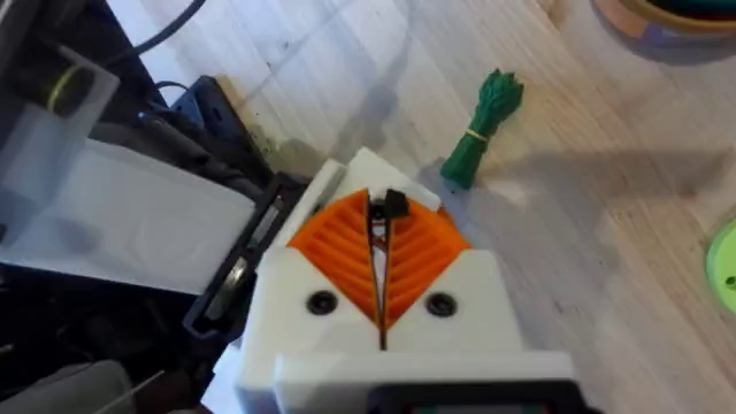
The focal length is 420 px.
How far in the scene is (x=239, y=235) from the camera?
0.22m

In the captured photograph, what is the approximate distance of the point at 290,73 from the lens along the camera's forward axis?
445 millimetres

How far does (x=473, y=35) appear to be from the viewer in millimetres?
382

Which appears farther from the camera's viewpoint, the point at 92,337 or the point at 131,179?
the point at 92,337

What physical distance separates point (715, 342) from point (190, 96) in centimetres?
54.9

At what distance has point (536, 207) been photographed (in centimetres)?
36.5

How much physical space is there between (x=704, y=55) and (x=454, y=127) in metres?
0.20

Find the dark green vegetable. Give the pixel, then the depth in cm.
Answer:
(485, 124), 35.3 cm

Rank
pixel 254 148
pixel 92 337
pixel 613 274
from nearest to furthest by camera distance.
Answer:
pixel 613 274
pixel 254 148
pixel 92 337

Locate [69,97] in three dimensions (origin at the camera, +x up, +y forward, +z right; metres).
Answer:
(0.036, 0.145, -0.105)

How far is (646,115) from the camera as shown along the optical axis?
13.27 inches

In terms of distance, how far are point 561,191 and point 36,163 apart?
1.147 ft

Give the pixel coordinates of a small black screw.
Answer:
(392,206)

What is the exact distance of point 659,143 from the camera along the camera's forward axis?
13.17 inches

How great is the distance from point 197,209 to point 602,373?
0.34 m

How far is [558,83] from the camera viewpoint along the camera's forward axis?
359 millimetres

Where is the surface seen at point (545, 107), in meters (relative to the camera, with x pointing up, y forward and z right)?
(0.081, 0.362, 0.148)

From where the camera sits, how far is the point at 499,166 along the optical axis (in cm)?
37.5

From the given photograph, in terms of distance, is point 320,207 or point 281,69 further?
point 281,69
